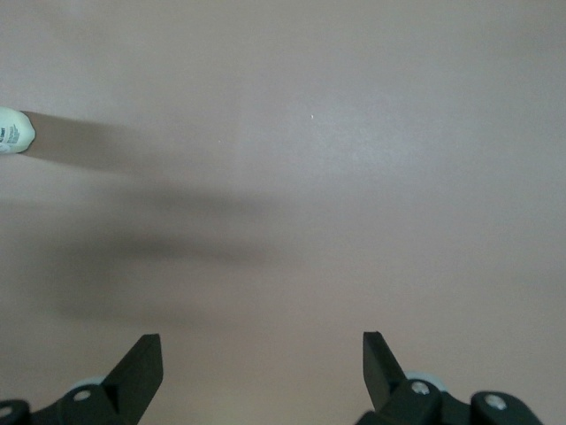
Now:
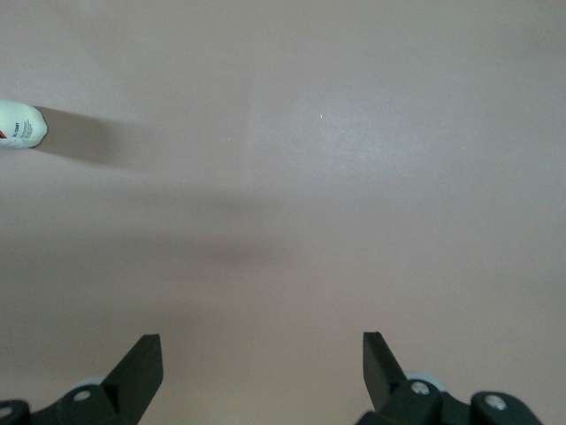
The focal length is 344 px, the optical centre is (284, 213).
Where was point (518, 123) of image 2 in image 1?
[512, 120]
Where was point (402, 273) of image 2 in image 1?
[398, 273]
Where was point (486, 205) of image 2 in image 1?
[481, 204]
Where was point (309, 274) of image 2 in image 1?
[304, 277]
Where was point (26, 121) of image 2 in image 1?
[13, 126]
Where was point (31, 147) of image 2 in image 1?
[19, 152]
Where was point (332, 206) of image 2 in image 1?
[325, 207]
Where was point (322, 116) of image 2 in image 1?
[313, 116]
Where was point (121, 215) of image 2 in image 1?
[112, 220]
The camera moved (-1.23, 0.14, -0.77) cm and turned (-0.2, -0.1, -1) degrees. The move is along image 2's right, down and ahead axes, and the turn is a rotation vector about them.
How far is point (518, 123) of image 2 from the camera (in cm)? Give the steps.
In image 1: (512, 120)
Lens distortion: small
With the camera's turn undone = (512, 120) rotated by (0.2, 0.1, 1) degrees = (515, 123)
Parallax in x = 515 − 518 = -3 px, too small to triangulate
Depth ≈ 56.7 cm
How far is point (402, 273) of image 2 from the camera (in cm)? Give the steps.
In image 1: (398, 273)
Lens distortion: small
With the camera's turn undone = (398, 273) rotated by (0.2, 0.1, 1) degrees = (398, 274)
Parallax in x = 398 − 402 = -4 px, too small to triangulate
Depth ≈ 60.8 cm
